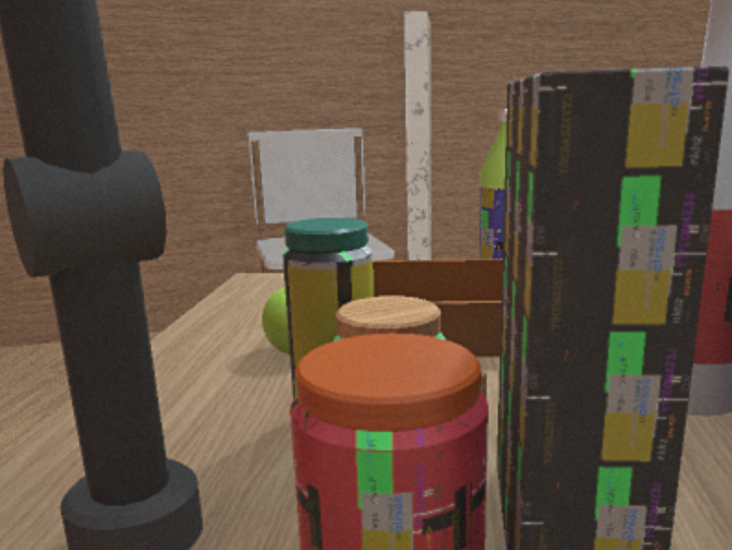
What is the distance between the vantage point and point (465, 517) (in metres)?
0.285

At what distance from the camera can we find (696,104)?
8.89 inches

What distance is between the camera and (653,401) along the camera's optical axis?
0.824ft

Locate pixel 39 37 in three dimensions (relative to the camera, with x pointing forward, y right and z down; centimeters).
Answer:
(29.5, -13.4, -9.7)

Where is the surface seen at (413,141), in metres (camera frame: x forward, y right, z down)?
(2.488, 0.172, -0.472)

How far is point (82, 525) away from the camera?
331 mm

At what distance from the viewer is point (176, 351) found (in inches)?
26.27

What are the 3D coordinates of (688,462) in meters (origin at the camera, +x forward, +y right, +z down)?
(0.427, 0.206, 0.119)

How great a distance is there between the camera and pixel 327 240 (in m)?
0.443

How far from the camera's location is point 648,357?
0.247m

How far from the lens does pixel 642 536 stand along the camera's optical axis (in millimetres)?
265

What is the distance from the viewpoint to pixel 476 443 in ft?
0.930
